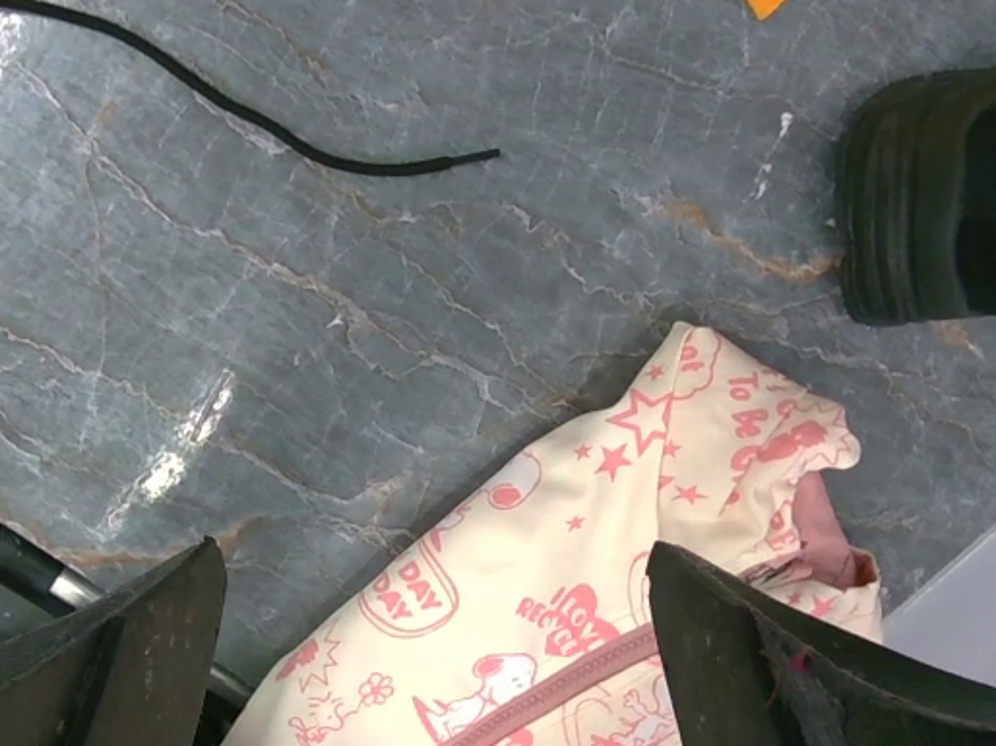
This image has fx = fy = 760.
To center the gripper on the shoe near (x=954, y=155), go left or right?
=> Right!
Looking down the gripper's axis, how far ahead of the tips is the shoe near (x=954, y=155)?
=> Still 156 mm.
